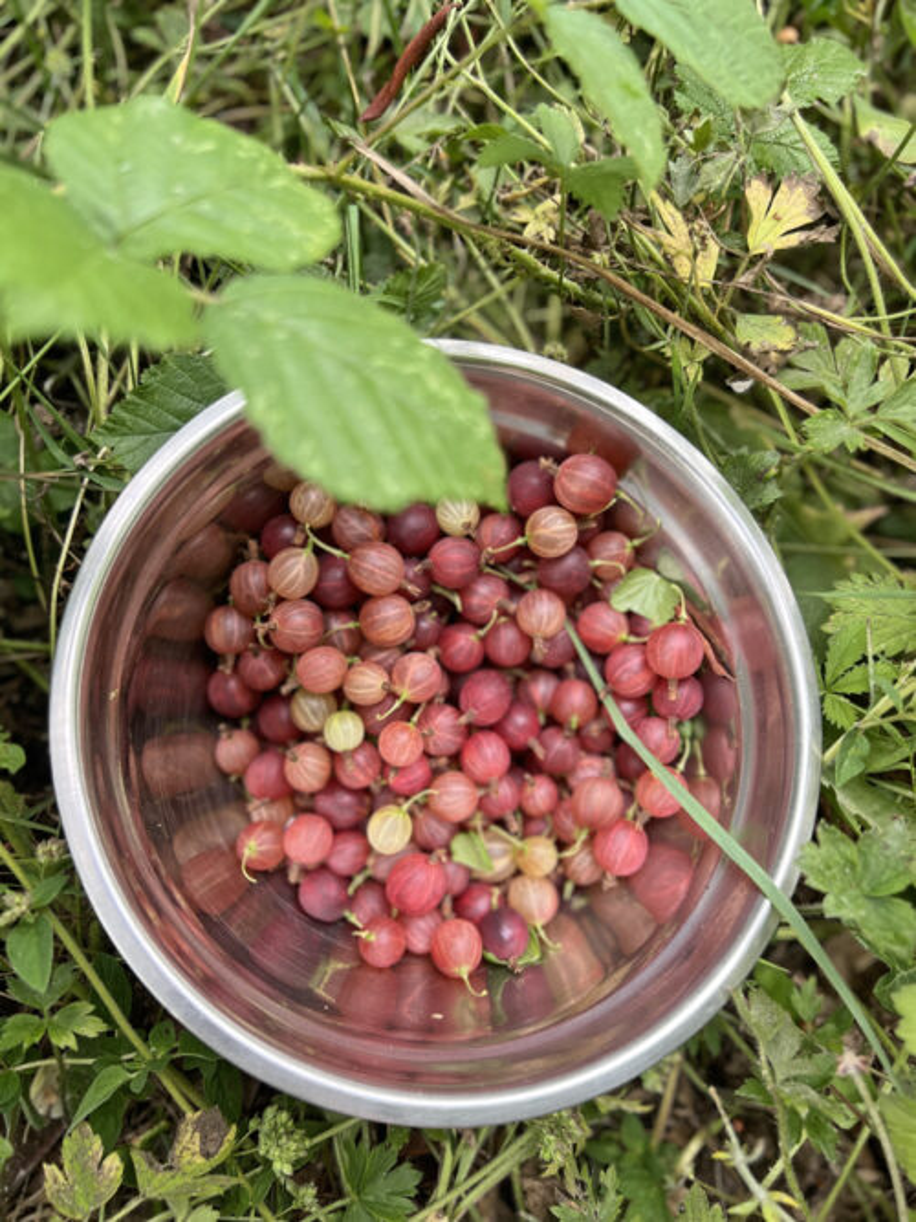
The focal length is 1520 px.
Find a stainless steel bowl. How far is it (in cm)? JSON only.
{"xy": [310, 968], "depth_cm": 39.3}
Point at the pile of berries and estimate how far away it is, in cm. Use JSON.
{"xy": [447, 711], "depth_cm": 40.8}
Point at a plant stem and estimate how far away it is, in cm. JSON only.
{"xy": [739, 860], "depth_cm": 36.9}
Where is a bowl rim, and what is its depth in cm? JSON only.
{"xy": [270, 1054], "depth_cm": 35.0}
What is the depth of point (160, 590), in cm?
38.4
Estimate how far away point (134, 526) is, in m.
0.37
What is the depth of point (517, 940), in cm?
39.2
